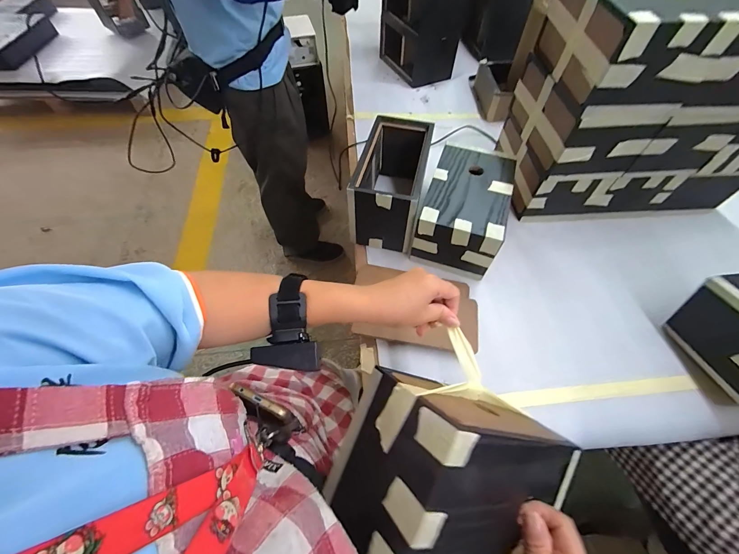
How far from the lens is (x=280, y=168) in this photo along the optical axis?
1.06 metres

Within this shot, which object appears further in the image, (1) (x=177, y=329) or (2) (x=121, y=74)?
(2) (x=121, y=74)

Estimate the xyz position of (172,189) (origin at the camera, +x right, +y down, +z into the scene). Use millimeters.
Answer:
(-1074, -478, 1694)

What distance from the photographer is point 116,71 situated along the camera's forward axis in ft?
6.25

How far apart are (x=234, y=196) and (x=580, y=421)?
1.69 m

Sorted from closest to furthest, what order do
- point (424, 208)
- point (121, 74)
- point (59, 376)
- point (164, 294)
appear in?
1. point (59, 376)
2. point (164, 294)
3. point (424, 208)
4. point (121, 74)

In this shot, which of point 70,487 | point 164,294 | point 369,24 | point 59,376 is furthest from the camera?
point 369,24

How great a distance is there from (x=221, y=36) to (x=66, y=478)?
3.021 ft

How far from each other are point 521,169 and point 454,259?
0.24 metres

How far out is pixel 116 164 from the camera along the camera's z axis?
170.3 centimetres

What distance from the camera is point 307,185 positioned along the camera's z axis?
1.73 metres

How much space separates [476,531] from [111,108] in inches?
112.17

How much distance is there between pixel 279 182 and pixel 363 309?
0.93 m

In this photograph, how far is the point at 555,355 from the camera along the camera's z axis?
53.7 cm

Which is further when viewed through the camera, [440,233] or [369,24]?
[369,24]

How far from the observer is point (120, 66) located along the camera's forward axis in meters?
1.93

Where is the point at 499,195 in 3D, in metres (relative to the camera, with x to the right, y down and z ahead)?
(0.213, -0.134, 0.511)

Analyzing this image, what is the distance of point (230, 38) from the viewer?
730 millimetres

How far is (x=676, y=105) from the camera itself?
0.43m

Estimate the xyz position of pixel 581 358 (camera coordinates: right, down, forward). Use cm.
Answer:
(35.5, 13.7, 52.1)

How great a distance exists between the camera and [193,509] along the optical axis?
180 millimetres

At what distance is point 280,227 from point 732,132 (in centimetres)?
123.1
